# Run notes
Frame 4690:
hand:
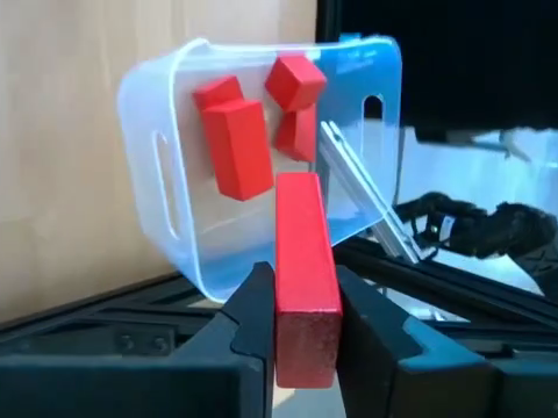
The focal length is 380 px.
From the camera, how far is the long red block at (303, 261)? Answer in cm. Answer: 9.2
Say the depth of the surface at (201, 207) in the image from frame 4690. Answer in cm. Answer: 28.6
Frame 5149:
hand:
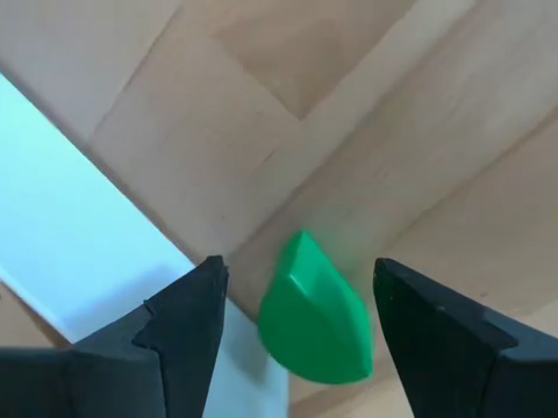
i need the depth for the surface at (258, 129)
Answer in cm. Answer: 11.4
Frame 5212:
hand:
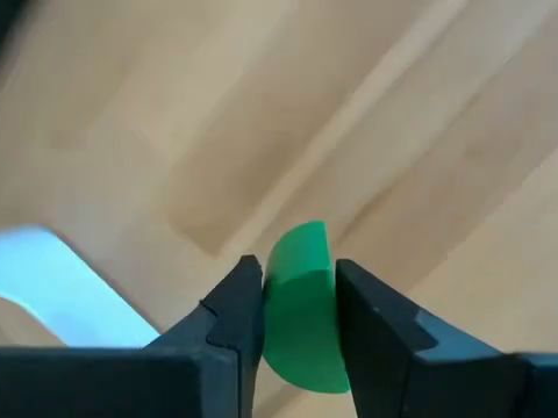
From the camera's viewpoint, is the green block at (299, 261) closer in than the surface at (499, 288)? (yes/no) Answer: yes
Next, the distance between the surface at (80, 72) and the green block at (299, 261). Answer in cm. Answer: 15.6
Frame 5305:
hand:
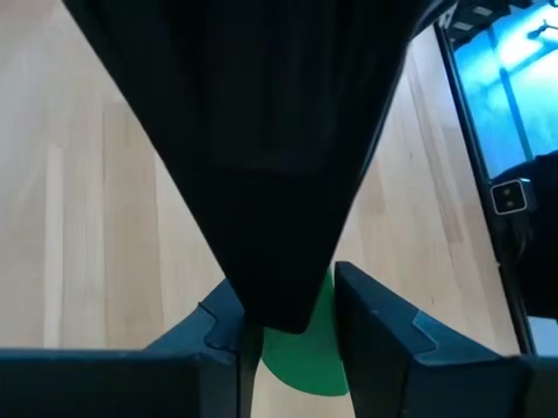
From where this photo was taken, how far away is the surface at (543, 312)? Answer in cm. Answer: 59.6
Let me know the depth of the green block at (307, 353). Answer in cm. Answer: 9.2
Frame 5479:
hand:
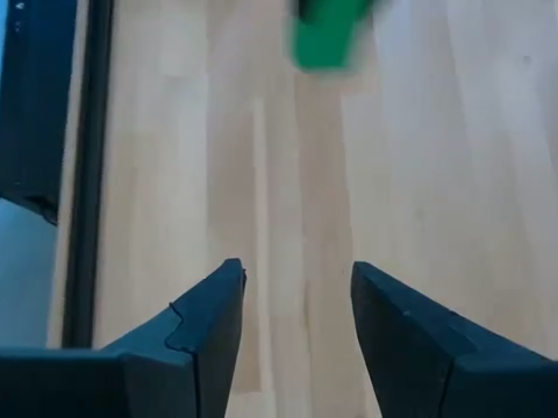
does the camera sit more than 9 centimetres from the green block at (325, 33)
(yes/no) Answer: yes
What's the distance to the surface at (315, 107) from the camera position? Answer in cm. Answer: 41.1
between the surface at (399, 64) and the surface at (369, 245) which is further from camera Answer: surface at (399, 64)
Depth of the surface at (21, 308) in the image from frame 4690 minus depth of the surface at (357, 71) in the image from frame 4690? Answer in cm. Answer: -8.9
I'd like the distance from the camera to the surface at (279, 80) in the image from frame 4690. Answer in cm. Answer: 28.1
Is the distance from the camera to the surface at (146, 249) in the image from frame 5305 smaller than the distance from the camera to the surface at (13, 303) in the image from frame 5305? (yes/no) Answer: no
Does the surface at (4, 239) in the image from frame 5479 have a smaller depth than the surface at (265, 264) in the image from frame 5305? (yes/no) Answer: no
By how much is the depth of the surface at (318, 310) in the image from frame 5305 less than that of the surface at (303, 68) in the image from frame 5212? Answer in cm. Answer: 8.9
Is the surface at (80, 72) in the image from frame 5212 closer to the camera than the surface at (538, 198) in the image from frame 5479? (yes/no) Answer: yes
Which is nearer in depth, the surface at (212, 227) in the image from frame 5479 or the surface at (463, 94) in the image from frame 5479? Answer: surface at (212, 227) in the image from frame 5479
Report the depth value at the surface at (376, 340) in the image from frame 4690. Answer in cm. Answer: 6.3
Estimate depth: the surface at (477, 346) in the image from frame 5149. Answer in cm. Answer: 6.3
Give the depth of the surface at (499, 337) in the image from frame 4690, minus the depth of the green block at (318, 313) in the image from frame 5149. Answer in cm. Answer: 13.3
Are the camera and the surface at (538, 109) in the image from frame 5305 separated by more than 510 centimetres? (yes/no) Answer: no
